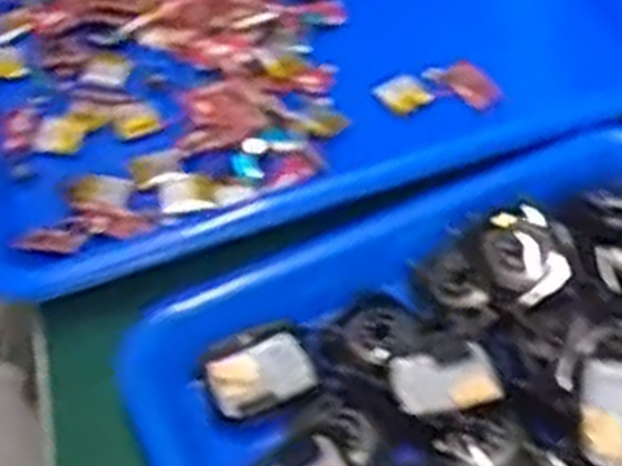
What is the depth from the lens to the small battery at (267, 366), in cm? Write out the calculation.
Edges: (207, 392), (306, 351)
Actual size across the view ≈ 4.2 cm
Size in the image = √((306 - 207)² + (392 - 351)²) = 107 px
Focal length ≈ 1150 px
Depth = focal length × actual size / size in the image = 1150 × 4.2 / 107 = 45.1 cm
